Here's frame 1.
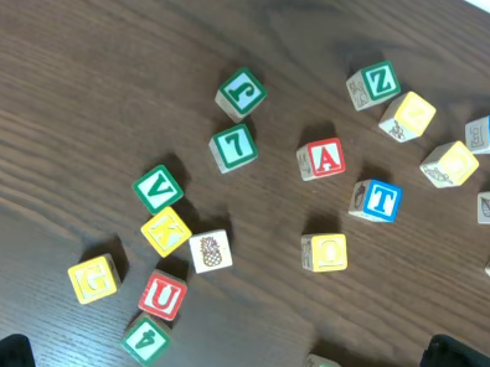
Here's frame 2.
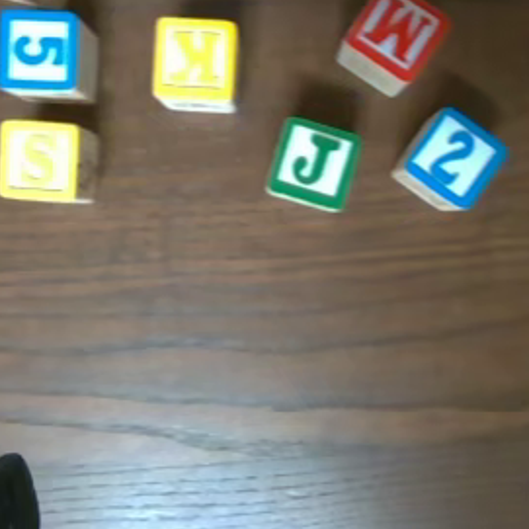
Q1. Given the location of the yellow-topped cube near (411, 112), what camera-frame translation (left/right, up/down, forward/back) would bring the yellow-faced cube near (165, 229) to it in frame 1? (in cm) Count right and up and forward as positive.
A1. 20.9, 10.2, 3.0

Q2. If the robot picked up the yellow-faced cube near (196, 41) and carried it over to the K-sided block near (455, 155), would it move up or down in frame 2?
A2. down

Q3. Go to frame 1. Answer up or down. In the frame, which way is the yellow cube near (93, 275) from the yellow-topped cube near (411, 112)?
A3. down

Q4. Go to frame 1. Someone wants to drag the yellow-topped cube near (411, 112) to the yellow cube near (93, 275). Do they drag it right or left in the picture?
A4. left

